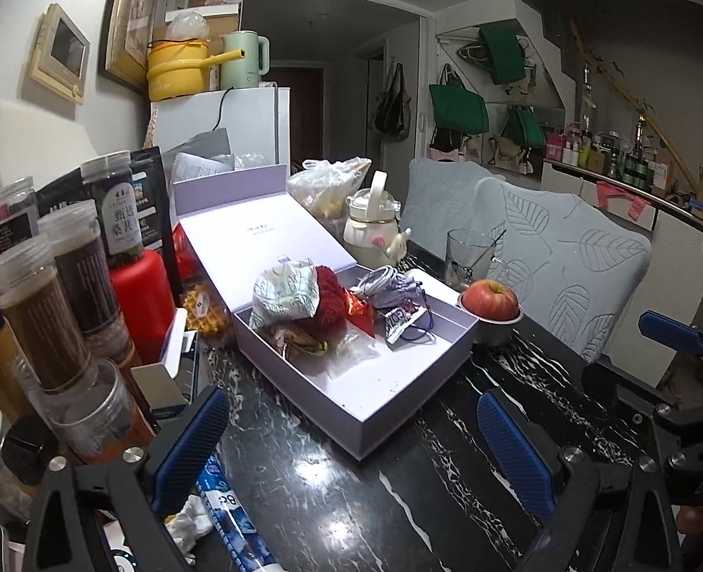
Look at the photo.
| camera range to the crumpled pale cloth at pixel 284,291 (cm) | 34.2 |
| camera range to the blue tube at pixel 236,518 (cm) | 16.9 |
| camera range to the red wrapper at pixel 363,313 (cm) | 39.9 |
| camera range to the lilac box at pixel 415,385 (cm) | 27.7 |
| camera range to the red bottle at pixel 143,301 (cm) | 26.6 |
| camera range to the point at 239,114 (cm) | 90.5 |
